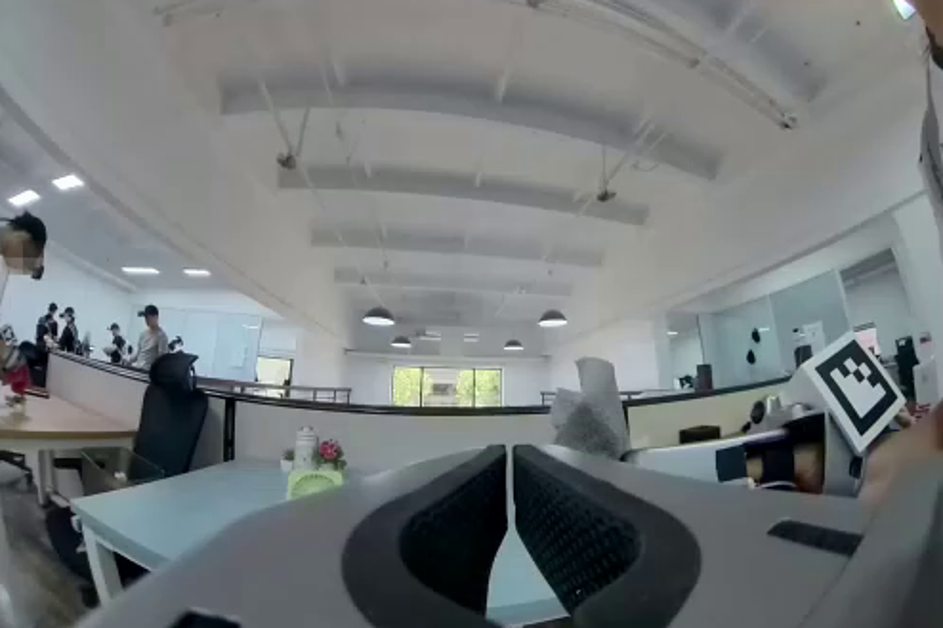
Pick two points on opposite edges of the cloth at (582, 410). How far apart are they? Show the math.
Real size ≈ 5.0 cm
Endpoints: (550, 415), (620, 405)
Size in pixels = √((620 - 550)² + (415 - 405)²) = 71 px
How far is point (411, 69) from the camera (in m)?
2.05
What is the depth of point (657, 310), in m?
4.31
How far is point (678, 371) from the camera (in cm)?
472.4
